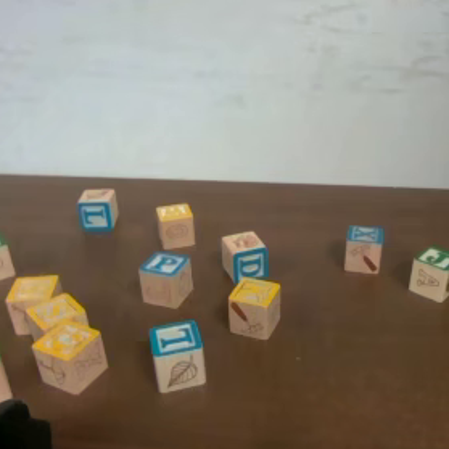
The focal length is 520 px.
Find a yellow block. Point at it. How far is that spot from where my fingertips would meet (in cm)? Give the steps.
Where the fingertips would meet: at (288, 434), depth ≈ 9.5 cm
Yellow block: at (256, 292), depth ≈ 37.6 cm
Ahead = object depth - fingertip depth = 37.6 - 9.5 = 28.1 cm
Right of the fingertips ≈ -2.4 cm
Down from the fingertips ≈ 0.0 cm
Distance = sqrt(ahead^2 + right^2 + down^2) = sqrt(28.1^2 + (-2.4)^2 + 0.0^2) = 28.2 cm
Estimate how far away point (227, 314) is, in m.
0.40
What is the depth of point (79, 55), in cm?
56.9
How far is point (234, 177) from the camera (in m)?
0.64
